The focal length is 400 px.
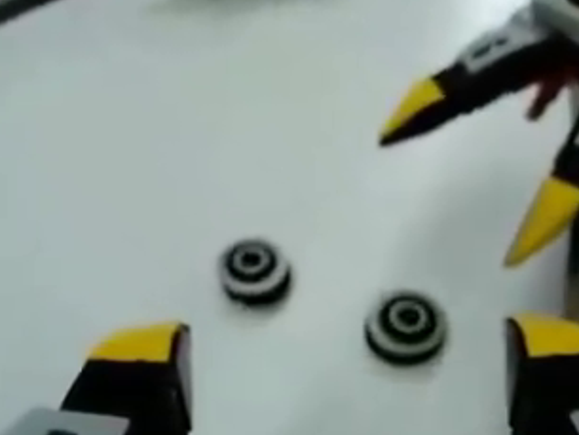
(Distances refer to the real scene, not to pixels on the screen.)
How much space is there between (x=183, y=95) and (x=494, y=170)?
32.8 centimetres

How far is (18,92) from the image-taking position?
46.1cm

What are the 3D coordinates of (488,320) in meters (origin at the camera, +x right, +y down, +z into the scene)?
(0.116, 0.066, 0.217)

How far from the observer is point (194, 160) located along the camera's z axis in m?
0.340

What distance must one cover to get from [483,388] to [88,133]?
1.318ft

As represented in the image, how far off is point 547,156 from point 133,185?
0.371m

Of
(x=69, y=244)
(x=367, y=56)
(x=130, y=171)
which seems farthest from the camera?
(x=367, y=56)

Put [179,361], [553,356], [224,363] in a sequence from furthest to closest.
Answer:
1. [224,363]
2. [179,361]
3. [553,356]

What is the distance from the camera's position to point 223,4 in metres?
0.680

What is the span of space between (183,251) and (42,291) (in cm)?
10.8

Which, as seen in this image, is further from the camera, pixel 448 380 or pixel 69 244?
pixel 69 244

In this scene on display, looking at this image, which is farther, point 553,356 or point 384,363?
point 384,363

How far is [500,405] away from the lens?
0.584 feet

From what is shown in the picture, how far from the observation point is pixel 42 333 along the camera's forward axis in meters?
0.219

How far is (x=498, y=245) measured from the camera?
255mm

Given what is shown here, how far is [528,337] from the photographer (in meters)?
0.090

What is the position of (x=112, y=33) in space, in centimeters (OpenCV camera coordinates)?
(-31.8, -30.2, 60.4)

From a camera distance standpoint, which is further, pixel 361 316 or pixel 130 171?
pixel 130 171

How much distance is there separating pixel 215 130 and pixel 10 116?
29.3 cm

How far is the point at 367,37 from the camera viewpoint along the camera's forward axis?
534 mm

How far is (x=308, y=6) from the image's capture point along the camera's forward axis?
656 mm

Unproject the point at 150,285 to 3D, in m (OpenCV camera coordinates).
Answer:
(-0.089, 0.046, 0.249)

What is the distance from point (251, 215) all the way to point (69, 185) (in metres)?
0.172
